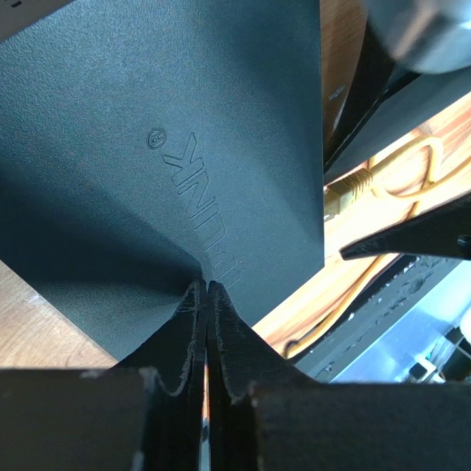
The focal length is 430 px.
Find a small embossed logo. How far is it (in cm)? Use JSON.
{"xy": [190, 177], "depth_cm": 12.1}
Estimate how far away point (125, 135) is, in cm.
10.2
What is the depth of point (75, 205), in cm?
10.5
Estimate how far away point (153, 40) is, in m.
0.092
